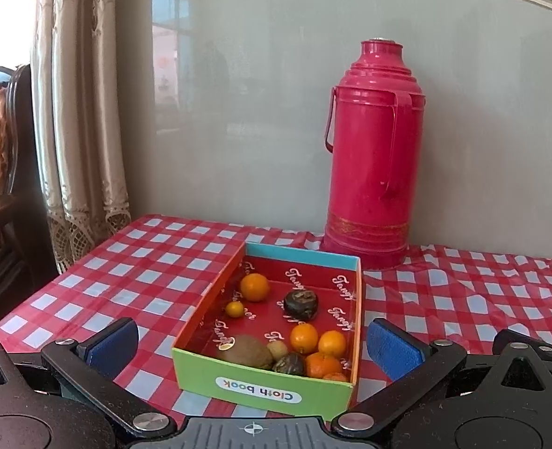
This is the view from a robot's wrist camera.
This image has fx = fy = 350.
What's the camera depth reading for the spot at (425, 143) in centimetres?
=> approx. 60 centimeters
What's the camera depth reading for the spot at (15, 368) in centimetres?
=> approx. 6 centimeters
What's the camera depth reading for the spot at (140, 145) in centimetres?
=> approx. 73 centimeters
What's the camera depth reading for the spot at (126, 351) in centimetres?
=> approx. 12 centimeters
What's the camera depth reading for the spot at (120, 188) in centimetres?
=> approx. 72 centimeters
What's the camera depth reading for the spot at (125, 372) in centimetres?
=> approx. 32 centimeters
